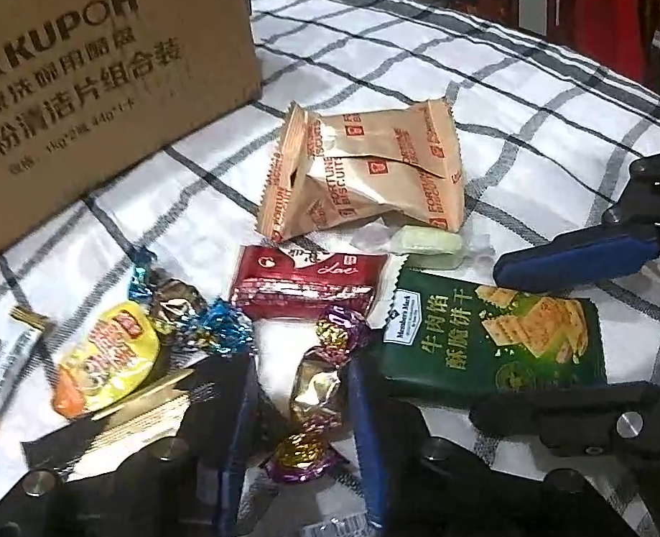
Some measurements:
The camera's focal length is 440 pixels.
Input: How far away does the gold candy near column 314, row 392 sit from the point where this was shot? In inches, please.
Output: Roughly 5 in from the viewpoint.
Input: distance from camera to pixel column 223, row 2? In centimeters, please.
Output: About 19 cm.
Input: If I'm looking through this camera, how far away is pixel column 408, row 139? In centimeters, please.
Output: 17 cm from the camera.
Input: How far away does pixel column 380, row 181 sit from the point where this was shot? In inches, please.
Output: 6 in.
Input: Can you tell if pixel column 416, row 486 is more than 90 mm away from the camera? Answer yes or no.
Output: No
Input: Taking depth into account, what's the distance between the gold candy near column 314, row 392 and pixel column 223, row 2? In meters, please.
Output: Roughly 0.19 m.
